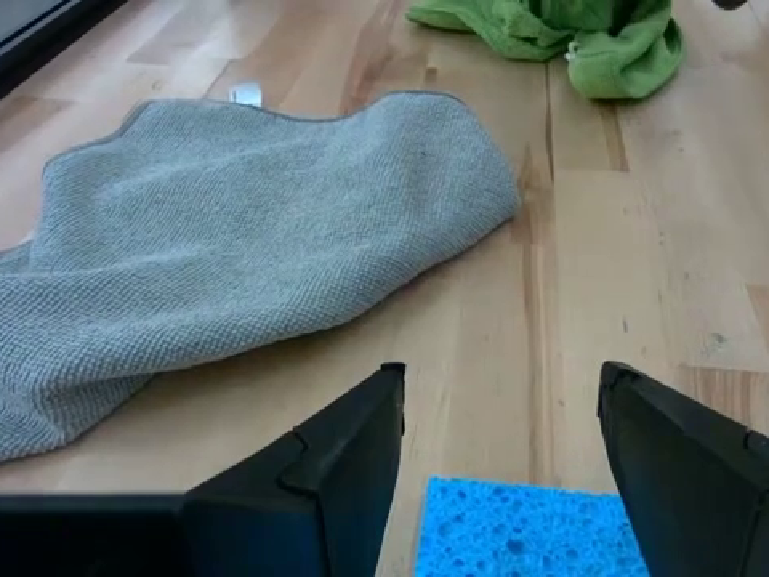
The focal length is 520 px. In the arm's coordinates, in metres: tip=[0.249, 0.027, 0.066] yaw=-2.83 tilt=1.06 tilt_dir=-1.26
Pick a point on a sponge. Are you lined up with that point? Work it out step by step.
Sponge: pixel (526, 526)
Spot straight below the gripper: (490, 499)
Error right in the image ≈ 0.010 m
Error up in the image ≈ -0.007 m
Image right, in the arm's axes = (cos(yaw), sin(yaw)) = (cos(-2.83), sin(-2.83)) = (-0.952, -0.307)
Image up, in the arm's axes = (-sin(yaw), cos(yaw)) = (0.307, -0.952)
Move = error right * image right + error up * image up = 0.010 * (-0.952, -0.307) + (-0.007) * (0.307, -0.952) = (-0.012, 0.004) m
Target = tip + move = (0.249, 0.027) + (-0.012, 0.004) = (0.237, 0.031) m
Distance to move = sqrt((-0.012)^2 + 0.004^2) = 0.013 m
Lined up (within 0.02 m)? 0.013 < 0.02, so yes
